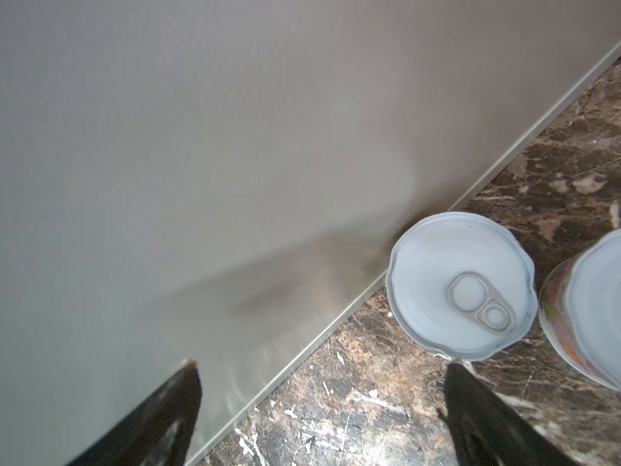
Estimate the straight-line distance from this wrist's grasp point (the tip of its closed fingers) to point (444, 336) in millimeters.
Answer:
82

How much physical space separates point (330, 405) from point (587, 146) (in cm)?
26.3

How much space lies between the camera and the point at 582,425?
14.4cm

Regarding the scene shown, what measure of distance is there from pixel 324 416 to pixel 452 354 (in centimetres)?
13.6

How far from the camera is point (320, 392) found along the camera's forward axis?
0.743 ft

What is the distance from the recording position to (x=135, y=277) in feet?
0.343

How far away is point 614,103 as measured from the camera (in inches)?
6.60

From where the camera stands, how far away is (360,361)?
215 millimetres

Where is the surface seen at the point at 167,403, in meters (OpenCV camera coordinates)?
(-0.042, 0.047, 0.079)

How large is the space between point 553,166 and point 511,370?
0.445ft

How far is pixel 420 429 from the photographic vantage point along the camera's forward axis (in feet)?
0.601

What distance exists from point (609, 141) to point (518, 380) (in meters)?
0.161

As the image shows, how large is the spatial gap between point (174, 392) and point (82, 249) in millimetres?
53

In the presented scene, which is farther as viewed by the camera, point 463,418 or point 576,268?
point 576,268

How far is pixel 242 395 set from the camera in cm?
22.3

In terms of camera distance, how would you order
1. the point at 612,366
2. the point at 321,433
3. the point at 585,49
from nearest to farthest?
the point at 612,366 < the point at 585,49 < the point at 321,433

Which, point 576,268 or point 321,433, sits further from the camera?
point 321,433

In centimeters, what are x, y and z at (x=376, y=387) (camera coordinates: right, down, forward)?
(5.2, 11.4, 20.5)

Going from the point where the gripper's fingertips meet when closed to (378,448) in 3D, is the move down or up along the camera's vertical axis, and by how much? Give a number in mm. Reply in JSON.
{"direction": "down", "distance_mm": 101}

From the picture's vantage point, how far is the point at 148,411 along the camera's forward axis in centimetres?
7.4

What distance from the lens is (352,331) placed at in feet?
0.739

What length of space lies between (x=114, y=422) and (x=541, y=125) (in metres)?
0.330

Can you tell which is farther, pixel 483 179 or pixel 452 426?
pixel 483 179

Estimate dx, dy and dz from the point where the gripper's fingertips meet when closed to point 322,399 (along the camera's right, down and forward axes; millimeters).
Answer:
(8, 83, 129)

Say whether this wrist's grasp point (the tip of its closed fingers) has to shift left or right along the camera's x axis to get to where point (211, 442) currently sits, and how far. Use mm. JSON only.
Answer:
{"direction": "left", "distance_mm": 96}

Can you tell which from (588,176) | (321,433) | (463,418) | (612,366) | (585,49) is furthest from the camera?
(321,433)

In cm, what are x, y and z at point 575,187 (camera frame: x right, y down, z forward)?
(18.1, -2.9, 16.9)
